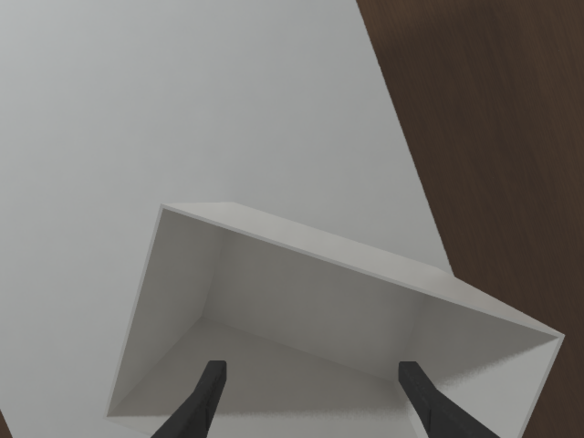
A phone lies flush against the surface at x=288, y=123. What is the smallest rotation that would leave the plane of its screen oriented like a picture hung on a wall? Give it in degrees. 90°
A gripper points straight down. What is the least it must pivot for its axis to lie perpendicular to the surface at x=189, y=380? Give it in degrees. 90°
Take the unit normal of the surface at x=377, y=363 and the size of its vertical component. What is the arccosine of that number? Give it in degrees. 0°
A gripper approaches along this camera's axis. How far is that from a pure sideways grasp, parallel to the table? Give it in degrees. 84°
